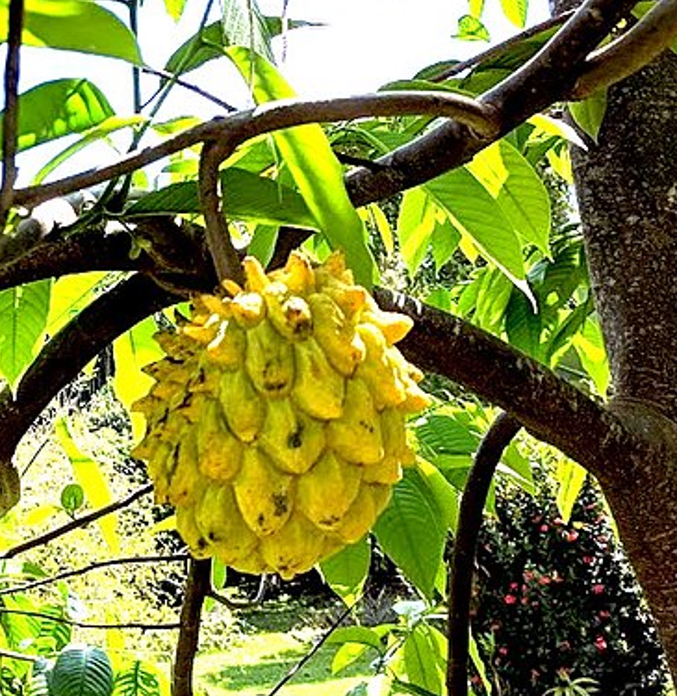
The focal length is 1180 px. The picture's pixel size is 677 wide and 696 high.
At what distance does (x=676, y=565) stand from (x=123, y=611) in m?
5.87

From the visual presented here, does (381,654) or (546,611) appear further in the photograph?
(546,611)

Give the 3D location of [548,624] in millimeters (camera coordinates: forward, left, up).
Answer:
(6447, -1114, -1474)

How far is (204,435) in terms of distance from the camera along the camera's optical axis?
21.8 inches

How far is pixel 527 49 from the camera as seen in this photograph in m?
0.78

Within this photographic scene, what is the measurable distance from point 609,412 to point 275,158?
0.32m

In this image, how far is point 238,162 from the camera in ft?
2.62

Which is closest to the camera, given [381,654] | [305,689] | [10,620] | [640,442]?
[640,442]

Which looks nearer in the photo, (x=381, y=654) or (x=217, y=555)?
(x=217, y=555)

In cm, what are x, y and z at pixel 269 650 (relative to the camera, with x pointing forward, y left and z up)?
(1060, 62, -270)

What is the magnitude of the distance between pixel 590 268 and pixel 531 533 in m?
5.83

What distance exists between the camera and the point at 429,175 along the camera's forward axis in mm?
659

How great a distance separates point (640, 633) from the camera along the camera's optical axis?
6.57 m

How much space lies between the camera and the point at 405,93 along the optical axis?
0.54m

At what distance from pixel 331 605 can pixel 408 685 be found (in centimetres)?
903

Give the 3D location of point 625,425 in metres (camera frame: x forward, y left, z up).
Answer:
(0.90, -0.21, -0.06)

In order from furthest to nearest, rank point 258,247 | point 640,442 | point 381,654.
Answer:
point 381,654 → point 640,442 → point 258,247

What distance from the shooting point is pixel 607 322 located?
1.03 metres

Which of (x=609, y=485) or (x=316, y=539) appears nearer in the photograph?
(x=316, y=539)

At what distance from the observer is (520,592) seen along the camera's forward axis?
653 centimetres

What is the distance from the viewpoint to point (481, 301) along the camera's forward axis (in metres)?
1.46

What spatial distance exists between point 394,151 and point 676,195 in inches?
14.9

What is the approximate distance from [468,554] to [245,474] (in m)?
0.67
